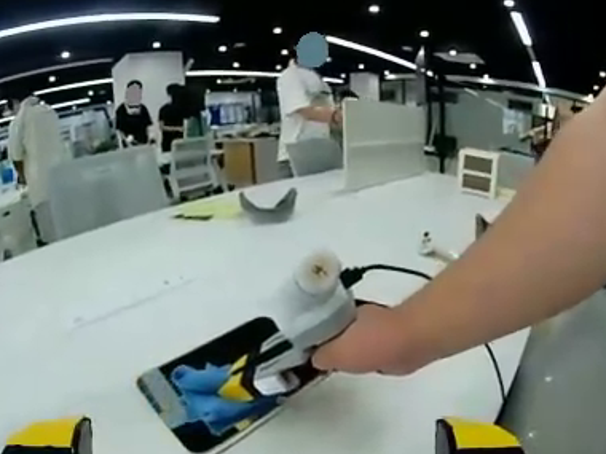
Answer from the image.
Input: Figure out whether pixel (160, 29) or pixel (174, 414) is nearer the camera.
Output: Pixel (174, 414) is nearer the lens.
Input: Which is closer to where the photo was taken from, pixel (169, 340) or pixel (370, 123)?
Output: Should be pixel (169, 340).
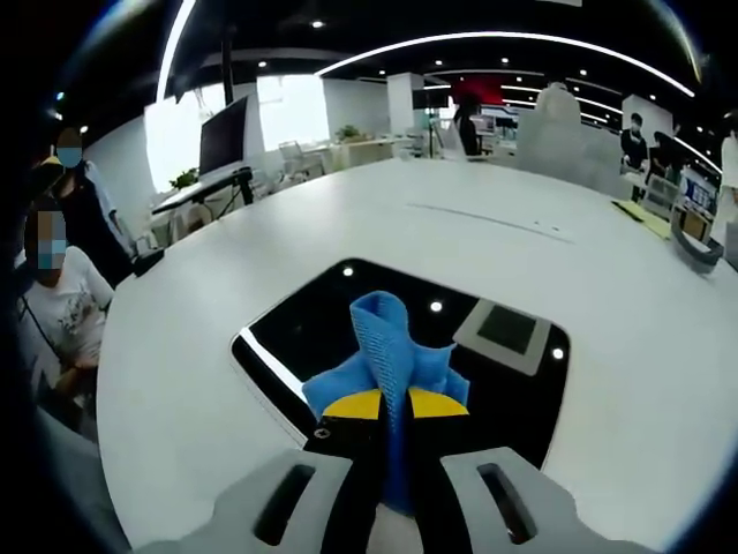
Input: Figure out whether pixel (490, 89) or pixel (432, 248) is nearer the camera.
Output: Pixel (432, 248) is nearer the lens.
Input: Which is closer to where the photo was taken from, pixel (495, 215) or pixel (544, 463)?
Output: Should be pixel (544, 463).
